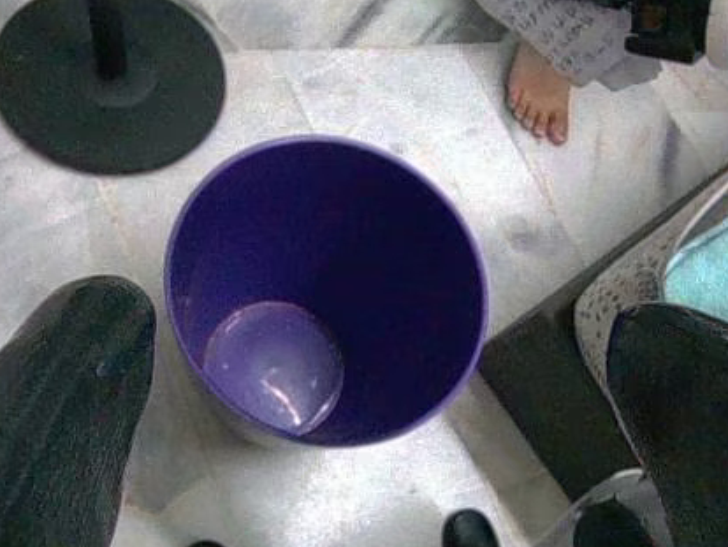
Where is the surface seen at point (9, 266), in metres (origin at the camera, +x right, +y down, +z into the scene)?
(-0.387, -0.008, 0.768)

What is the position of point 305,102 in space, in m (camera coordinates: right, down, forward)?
(-0.078, -0.226, 0.949)

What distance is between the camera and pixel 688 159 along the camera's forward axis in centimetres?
111.5

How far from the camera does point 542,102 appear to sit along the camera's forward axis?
103.5cm

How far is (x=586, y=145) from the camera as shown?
1.063m

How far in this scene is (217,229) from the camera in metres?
0.638

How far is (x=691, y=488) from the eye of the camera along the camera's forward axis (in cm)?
8.4

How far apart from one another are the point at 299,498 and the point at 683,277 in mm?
442

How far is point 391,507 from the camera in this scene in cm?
78.7

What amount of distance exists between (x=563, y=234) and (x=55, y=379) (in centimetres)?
97.2

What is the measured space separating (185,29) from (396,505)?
2.114ft

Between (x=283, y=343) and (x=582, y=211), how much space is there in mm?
477

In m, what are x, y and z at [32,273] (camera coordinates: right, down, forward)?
(-0.363, 0.000, 0.772)

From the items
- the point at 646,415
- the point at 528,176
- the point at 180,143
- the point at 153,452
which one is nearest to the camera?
the point at 646,415

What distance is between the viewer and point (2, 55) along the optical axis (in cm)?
83.8

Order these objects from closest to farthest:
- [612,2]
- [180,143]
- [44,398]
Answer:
[44,398] < [612,2] < [180,143]

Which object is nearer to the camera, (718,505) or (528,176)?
(718,505)

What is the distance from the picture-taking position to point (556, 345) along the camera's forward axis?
740 mm

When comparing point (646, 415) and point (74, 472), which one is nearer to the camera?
point (74, 472)

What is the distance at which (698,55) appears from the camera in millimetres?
257

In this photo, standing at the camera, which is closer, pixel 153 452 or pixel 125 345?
pixel 125 345

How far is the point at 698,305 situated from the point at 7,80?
0.771 metres

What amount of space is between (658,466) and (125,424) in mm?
68
